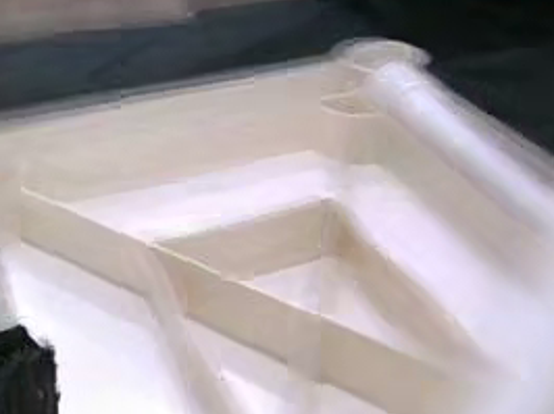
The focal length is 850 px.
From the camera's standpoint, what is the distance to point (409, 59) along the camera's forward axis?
543 mm

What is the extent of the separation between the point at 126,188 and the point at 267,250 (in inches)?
3.92

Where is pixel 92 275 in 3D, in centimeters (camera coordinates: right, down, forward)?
(-8.7, 3.3, 39.5)

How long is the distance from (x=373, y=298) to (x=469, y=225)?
0.07 metres

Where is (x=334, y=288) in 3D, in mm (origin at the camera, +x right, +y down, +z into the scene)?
(26, 38, 384)

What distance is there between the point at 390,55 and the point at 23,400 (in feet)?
1.59

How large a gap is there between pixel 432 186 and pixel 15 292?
0.721 feet

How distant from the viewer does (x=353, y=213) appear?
43.7cm

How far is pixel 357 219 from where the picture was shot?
1.413 feet

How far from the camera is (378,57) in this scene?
1.794 ft

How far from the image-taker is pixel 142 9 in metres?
1.03

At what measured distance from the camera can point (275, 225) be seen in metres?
0.42

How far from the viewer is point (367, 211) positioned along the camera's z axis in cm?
43.9

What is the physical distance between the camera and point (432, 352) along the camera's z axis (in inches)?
13.46

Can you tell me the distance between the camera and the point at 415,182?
45.6cm

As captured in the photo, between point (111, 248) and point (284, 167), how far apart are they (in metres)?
0.12

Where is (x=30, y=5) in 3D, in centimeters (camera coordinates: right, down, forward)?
(-29.2, -23.8, 100.6)
